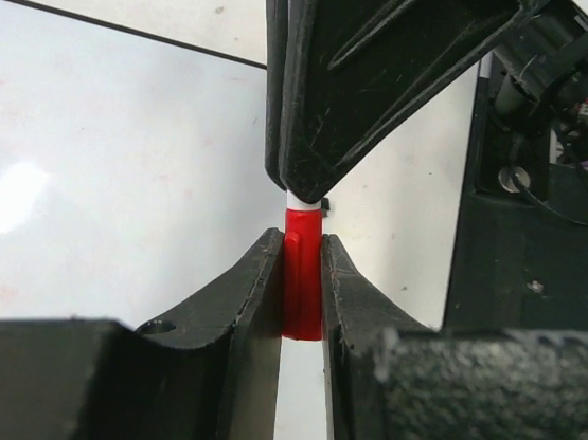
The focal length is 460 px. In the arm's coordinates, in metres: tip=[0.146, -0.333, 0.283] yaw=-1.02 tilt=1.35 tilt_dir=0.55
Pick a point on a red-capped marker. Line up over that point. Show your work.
Red-capped marker: pixel (303, 328)
Where the gripper would land: (302, 243)
Error right in the picture: about 0.000 m
Error up in the picture: about -0.028 m
Picture right, in the arm's axes = (cos(yaw), sin(yaw)) = (cos(-1.02), sin(-1.02)) = (0.523, -0.852)
Picture up, in the arm's axes = (-sin(yaw), cos(yaw)) = (0.852, 0.523)
Move = error right * picture right + error up * picture up = 0.000 * (0.523, -0.852) + (-0.028) * (0.852, 0.523) = (-0.024, -0.015) m
Goal = tip + move = (0.146, -0.333) + (-0.024, -0.015) = (0.122, -0.348) m
Distance to move = sqrt((-0.024)^2 + (-0.015)^2) = 0.028 m
Lined up already (within 0.02 m)? 0.028 >= 0.02, so no
